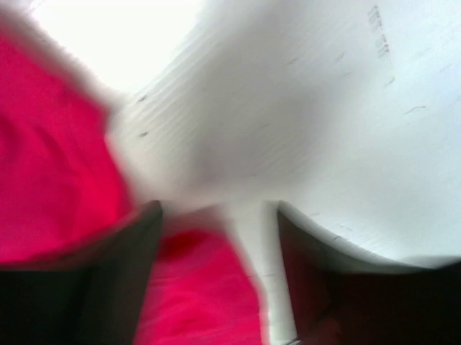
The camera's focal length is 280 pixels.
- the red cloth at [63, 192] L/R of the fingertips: left
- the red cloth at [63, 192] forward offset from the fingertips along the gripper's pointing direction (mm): 26
